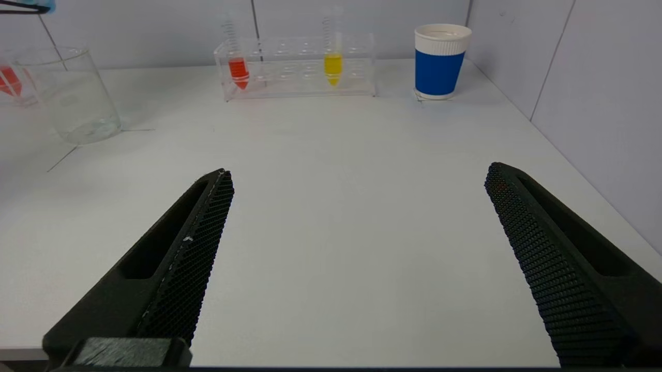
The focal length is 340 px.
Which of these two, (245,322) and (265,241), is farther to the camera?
(265,241)

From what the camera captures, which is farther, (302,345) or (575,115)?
(575,115)

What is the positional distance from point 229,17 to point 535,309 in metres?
0.654

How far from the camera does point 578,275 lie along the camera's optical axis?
0.076 m

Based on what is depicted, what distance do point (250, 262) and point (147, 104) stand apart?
39.3 cm

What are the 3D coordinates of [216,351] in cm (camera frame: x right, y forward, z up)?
(-7.6, 21.6, -10.4)

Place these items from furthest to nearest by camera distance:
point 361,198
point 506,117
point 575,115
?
point 506,117
point 575,115
point 361,198

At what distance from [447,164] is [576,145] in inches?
5.37

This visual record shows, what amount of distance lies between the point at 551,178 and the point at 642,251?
0.102 meters

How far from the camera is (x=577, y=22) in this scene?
34.7 cm

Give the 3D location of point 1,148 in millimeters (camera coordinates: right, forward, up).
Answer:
(-431, 434, 55)

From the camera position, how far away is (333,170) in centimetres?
36.8

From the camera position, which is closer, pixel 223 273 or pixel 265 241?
pixel 223 273

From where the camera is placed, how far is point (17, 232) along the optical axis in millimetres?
309

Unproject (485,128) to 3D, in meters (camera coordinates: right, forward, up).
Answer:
(0.194, 0.429, 0.079)

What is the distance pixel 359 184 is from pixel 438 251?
0.109 metres

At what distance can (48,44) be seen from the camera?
2.139 feet

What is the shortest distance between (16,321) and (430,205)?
335 millimetres

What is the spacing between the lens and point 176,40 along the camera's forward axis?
0.646 metres

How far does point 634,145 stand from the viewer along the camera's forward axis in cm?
28.5

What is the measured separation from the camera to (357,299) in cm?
24.2

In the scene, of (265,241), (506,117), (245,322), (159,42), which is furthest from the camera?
(159,42)

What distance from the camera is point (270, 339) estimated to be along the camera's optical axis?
221 mm
